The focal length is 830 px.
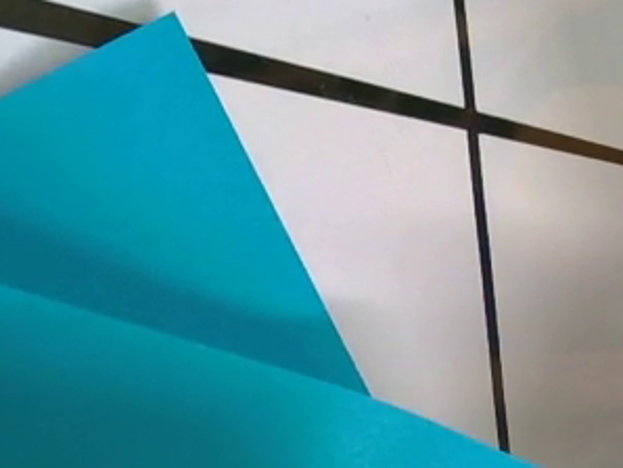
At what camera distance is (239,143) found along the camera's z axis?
0.331 feet

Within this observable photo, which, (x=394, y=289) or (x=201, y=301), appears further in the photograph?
(x=394, y=289)

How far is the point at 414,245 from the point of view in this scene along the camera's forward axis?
0.134 metres

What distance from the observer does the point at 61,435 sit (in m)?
0.071

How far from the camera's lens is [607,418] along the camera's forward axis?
7.14 inches

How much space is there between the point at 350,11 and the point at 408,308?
1.82 inches

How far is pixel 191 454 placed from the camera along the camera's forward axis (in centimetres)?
7.8

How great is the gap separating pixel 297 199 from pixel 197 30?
2.5cm

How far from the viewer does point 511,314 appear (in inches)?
6.07

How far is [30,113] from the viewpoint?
83 mm

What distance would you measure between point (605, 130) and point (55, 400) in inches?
6.46

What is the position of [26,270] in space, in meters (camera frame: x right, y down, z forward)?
(-0.027, 0.004, 0.080)

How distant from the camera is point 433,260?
0.137 m

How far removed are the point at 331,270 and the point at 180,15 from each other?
0.039m

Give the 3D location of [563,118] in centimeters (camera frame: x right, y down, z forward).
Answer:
(5.5, -2.5, 18.3)

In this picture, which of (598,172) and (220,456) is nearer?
(220,456)

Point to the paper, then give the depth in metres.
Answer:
(93, 423), 0.073 metres

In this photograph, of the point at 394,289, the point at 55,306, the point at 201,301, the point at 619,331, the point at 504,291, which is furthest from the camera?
the point at 619,331
